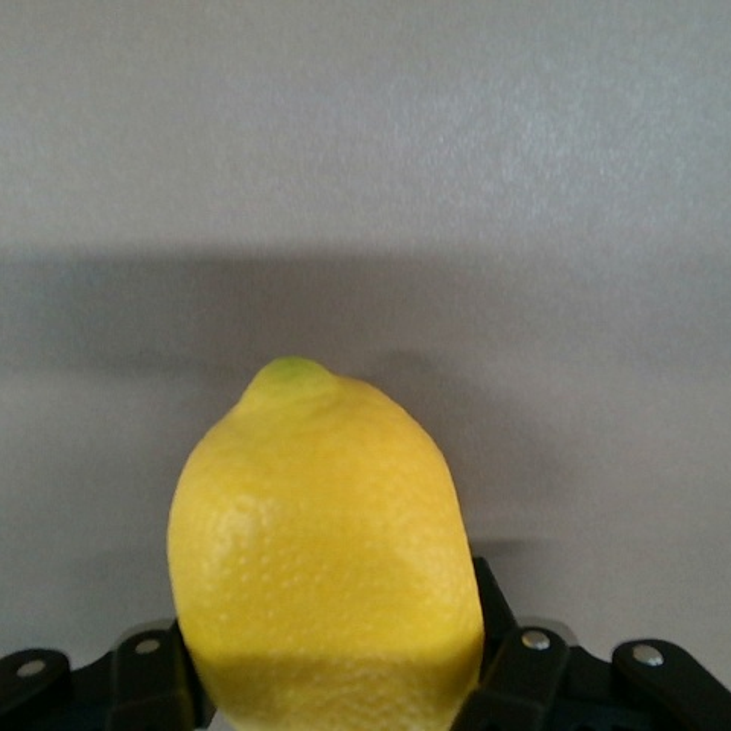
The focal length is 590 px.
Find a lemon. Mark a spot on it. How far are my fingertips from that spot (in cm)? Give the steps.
Where the fingertips would meet: at (353, 582), depth: about 16.4 cm
Lemon: at (325, 594), depth: about 10.3 cm
Ahead = object depth - fingertip depth = 10.3 - 16.4 = -6.1 cm
Right of the fingertips: about -0.1 cm
Down from the fingertips: about -2.0 cm
Straight-line distance = sqrt(ahead^2 + right^2 + down^2) = sqrt((-6.1)^2 + (-0.1)^2 + (-2.0)^2) = 6.4 cm
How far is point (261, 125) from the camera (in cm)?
13.6
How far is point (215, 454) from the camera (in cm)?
10.9
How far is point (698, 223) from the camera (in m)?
0.140
